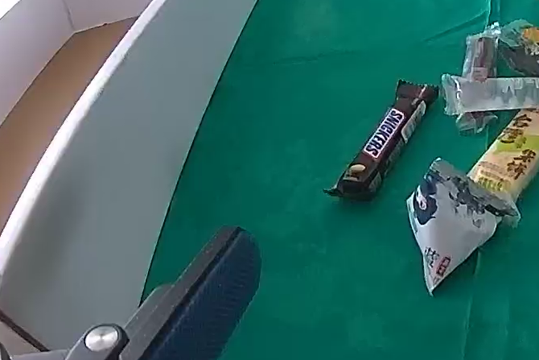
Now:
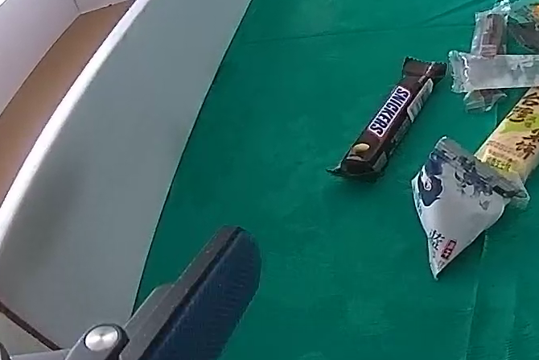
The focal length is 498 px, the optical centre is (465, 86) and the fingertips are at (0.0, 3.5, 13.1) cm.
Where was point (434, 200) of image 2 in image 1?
[428, 219]
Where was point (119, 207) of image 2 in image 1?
[120, 225]
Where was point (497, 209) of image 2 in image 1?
[490, 227]
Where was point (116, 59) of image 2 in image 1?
[116, 81]
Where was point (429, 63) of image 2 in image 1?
[422, 86]
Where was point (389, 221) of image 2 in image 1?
[386, 239]
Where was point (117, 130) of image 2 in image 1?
[118, 150]
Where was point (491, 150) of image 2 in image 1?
[483, 170]
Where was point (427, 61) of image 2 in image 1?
[420, 84]
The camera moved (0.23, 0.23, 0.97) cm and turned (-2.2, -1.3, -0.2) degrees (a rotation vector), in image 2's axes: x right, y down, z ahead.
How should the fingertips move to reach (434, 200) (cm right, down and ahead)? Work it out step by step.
Same point in image 1: (428, 219)
Lens distortion: small
Corrected for the turn = (428, 219) rotated by (2.2, 1.3, 0.2) degrees = (439, 198)
Parallax in x = 439 - 434 = 5 px, too small to triangulate
Estimated depth ≈ 22.8 cm
Right of the camera = (x - centre x) * depth / focal length = (434 - 465) * 22.8 / 498 = -1.4 cm
Down from the camera = (y - centre y) * depth / focal length = (200 - 86) * 22.8 / 498 = 5.2 cm
Offset = (right, down, depth) - fingertips = (-1.4, 5.2, 22.8) - (0.0, 3.5, 13.1) = (-1.4, 1.7, 9.7) cm
If I closed now, would that point be between the fingertips? no
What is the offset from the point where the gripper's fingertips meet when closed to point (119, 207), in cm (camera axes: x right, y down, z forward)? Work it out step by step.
Same point in image 1: (120, 225)
Lens distortion: too large to triangulate
Estimated depth ≈ 22.9 cm
Right of the camera ≈ -19.9 cm
Down from the camera ≈ 7.0 cm
Offset = (right, down, depth) - fingertips = (-19.9, 7.0, 22.9) - (0.0, 3.5, 13.1) = (-19.9, 3.5, 9.8) cm
If I closed now, would that point be between the fingertips? no
